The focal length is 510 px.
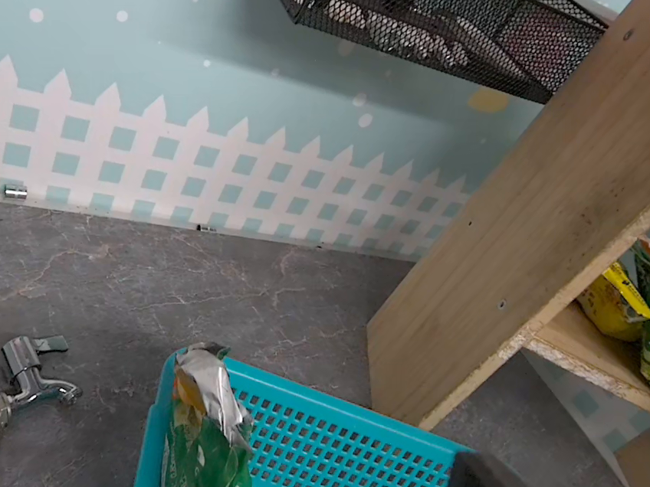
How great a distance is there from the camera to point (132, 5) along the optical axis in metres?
0.502

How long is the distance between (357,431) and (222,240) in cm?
34.6

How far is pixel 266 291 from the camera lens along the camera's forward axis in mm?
691

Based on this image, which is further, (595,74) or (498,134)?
(498,134)

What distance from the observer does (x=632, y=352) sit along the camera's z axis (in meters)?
0.575

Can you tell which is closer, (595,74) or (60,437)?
(60,437)

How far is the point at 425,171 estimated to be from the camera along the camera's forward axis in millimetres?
893

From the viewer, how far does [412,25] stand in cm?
52.7

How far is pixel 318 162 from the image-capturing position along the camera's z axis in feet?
2.549

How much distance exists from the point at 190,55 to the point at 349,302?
0.394 m

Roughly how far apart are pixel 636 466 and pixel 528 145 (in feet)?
1.587

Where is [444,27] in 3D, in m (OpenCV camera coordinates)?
(0.117, -0.214, 0.573)

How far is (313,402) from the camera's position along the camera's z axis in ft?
1.418

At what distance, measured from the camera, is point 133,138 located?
606mm

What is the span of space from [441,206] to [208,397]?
2.396ft

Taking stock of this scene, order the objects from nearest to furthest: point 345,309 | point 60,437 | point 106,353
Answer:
1. point 60,437
2. point 106,353
3. point 345,309

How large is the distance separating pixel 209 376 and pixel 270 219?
1.690 ft

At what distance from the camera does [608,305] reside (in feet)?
1.800

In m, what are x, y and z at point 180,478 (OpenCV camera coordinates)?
(-0.086, 0.129, 0.302)

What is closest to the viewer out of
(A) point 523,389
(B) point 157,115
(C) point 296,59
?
(B) point 157,115

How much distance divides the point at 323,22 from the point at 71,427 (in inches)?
15.43

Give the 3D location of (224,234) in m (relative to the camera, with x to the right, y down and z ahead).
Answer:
(-0.159, -0.013, 0.783)

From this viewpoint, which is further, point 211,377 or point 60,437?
point 60,437
